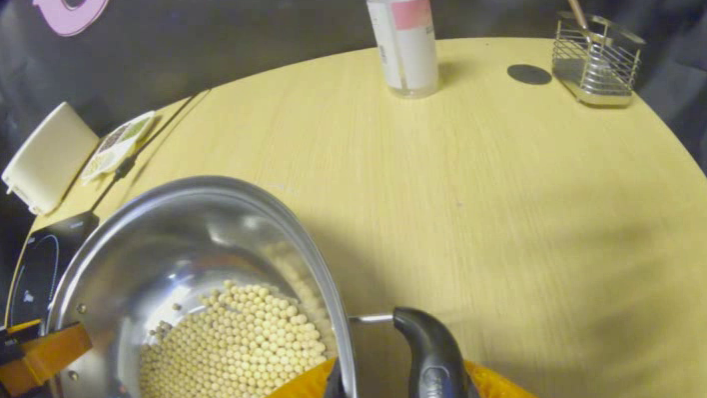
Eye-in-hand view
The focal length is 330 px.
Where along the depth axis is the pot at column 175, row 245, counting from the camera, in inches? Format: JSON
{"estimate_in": 8.8}
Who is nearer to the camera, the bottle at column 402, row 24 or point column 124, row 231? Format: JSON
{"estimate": "point column 124, row 231"}
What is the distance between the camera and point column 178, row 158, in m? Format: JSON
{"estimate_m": 0.393}
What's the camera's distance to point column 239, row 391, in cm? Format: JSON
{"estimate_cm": 17.2}
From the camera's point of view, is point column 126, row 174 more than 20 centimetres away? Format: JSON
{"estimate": true}
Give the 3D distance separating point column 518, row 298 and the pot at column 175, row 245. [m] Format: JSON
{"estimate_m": 0.251}
